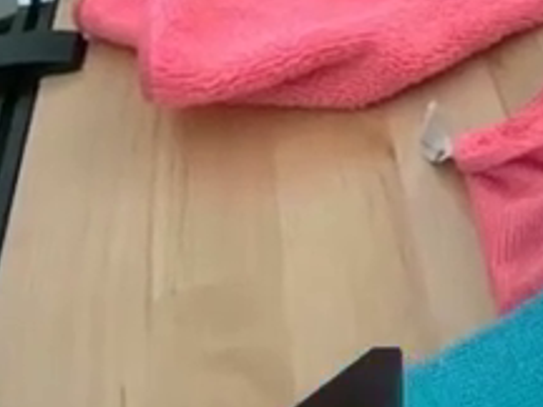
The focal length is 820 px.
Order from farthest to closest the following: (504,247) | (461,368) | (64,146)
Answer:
1. (64,146)
2. (504,247)
3. (461,368)

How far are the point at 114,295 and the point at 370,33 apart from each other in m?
0.138

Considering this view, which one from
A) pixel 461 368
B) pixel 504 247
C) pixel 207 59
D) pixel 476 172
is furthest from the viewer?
pixel 207 59

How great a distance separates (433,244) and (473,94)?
0.082 meters

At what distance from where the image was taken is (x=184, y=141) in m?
0.348

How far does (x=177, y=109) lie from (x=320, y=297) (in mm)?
128

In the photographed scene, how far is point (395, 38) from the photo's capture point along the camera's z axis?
32.9 cm

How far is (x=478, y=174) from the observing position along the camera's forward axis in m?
0.284

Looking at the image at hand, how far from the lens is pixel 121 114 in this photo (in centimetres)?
37.1

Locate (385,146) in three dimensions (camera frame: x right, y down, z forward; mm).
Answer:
(45, -22, 317)

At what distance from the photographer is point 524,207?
10.38 inches

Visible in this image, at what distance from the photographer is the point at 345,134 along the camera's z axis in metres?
0.329

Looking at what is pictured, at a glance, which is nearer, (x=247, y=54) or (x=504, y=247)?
(x=504, y=247)

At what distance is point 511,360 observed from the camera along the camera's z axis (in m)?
0.226

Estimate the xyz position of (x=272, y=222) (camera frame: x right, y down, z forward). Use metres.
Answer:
(0.002, 0.007, 0.304)

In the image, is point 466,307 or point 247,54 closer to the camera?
point 466,307

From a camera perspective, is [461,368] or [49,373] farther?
[49,373]

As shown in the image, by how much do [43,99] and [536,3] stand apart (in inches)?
8.66

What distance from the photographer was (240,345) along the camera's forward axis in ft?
0.878

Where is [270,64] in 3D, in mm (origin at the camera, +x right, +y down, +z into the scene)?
(1, -54, 325)

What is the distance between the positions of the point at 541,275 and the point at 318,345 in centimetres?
7.4

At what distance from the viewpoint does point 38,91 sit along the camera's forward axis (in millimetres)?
400

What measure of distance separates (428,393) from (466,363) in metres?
0.014
